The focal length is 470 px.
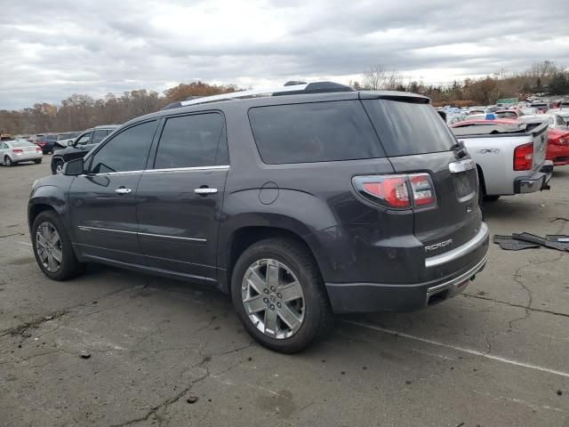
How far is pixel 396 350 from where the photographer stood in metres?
3.51

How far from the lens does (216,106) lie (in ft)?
12.8

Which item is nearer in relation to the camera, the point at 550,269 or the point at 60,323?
the point at 60,323

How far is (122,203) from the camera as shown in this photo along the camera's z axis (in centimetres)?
442

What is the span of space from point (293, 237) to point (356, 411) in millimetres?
1208

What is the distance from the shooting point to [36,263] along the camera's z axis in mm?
6145

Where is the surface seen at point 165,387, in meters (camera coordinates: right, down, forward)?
(-0.78, 1.14, 3.12)

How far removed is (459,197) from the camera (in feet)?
11.0

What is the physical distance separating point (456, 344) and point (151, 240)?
266cm

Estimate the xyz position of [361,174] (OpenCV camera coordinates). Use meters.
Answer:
(0.49, -0.25, 3.03)

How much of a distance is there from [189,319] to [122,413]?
1.37 metres

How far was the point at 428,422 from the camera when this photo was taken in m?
2.66

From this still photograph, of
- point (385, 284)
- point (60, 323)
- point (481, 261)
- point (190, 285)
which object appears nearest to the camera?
point (385, 284)

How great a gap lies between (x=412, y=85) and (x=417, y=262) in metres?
44.6

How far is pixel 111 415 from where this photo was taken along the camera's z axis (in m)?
2.84

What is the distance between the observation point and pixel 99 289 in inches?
199

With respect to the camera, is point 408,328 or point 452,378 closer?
point 452,378

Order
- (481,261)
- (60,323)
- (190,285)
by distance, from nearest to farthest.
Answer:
(481,261), (60,323), (190,285)

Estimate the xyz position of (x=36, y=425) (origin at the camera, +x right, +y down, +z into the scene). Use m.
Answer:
(-1.45, 1.24, 2.78)

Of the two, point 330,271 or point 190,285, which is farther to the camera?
point 190,285

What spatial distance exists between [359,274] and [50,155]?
4079 cm

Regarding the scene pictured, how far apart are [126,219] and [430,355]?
9.43 feet

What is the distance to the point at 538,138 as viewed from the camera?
724 cm
